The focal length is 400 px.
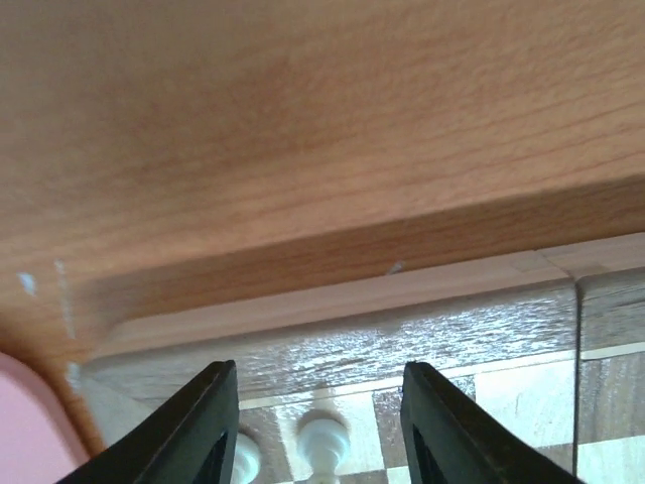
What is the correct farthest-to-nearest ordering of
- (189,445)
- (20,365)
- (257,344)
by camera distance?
(20,365) → (257,344) → (189,445)

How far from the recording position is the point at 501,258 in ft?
0.41

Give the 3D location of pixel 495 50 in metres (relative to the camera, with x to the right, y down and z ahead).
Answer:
(0.049, -0.053, 0.108)

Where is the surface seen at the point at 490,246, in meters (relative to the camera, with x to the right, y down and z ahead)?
(0.055, 0.001, 0.126)

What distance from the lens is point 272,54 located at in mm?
108

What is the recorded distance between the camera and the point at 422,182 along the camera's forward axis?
119 millimetres

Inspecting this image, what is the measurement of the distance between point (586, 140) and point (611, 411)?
0.08m

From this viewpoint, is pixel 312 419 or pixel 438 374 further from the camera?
pixel 312 419

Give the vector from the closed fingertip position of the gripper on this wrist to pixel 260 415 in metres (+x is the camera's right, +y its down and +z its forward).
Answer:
(-0.018, 0.017, 0.022)

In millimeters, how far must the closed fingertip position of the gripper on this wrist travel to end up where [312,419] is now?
29

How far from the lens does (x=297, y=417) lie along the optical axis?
117 mm

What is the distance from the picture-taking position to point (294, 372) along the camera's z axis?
112 mm

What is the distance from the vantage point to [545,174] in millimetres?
119

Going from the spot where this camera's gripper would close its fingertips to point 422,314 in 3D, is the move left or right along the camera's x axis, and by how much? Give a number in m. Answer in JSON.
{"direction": "right", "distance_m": 0.027}

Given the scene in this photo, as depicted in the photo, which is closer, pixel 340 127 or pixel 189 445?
pixel 189 445

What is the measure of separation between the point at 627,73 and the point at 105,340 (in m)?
0.17

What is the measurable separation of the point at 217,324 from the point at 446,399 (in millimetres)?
74

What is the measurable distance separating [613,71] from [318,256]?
100 mm

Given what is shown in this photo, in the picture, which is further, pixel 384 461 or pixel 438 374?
pixel 384 461

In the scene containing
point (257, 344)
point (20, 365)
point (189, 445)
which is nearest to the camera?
point (189, 445)

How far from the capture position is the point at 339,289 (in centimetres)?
12.6

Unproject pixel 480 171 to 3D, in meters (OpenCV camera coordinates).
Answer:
(0.049, -0.022, 0.118)

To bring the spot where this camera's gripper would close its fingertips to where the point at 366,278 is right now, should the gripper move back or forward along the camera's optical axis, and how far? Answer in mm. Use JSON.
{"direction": "forward", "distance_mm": 34}

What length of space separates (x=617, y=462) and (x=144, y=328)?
15.5cm

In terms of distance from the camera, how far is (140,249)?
12.7 cm

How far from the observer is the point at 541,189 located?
12.0 cm
